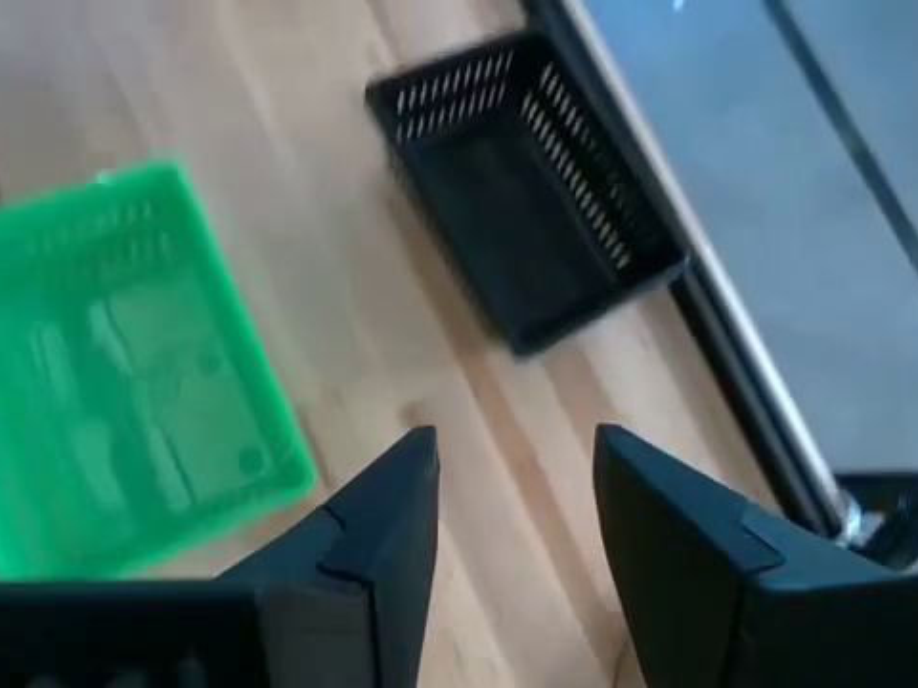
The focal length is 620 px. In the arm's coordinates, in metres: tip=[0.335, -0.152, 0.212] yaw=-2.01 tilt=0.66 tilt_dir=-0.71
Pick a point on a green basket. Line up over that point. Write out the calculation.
Green basket: pixel (119, 430)
Spot straight below the gripper: (393, 494)
Offset right in the image ~ -0.132 m
Offset up in the image ~ 0.027 m
Image right, in the arm's axes = (cos(yaw), sin(yaw)) = (cos(-2.01), sin(-2.01)) = (-0.425, -0.905)
Image up, in the arm's axes = (-sin(yaw), cos(yaw)) = (0.905, -0.425)
Move = offset right * image right + offset up * image up = -0.132 * (-0.425, -0.905) + 0.027 * (0.905, -0.425) = (0.081, 0.108) m
Target = tip + move = (0.335, -0.152) + (0.081, 0.108) = (0.416, -0.044) m
Length of the move = sqrt(0.081**2 + 0.108**2) = 0.135 m
Lined up before the move (within 0.02 m)? 0.135 >= 0.02, so no
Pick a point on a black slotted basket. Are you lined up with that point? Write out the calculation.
Black slotted basket: pixel (557, 237)
Spot straight below the gripper: (393, 494)
Offset right in the image ~ 0.092 m
Offset up in the image ~ 0.150 m
Image right, in the arm's axes = (cos(yaw), sin(yaw)) = (cos(-2.01), sin(-2.01)) = (-0.425, -0.905)
Image up, in the arm's axes = (-sin(yaw), cos(yaw)) = (0.905, -0.425)
Move = offset right * image right + offset up * image up = 0.092 * (-0.425, -0.905) + 0.150 * (0.905, -0.425) = (0.097, -0.147) m
Target = tip + move = (0.335, -0.152) + (0.097, -0.147) = (0.432, -0.299) m
Length of the move = sqrt(0.097**2 + (-0.147)**2) = 0.176 m
Lined up (within 0.02 m)? 0.176 >= 0.02, so no
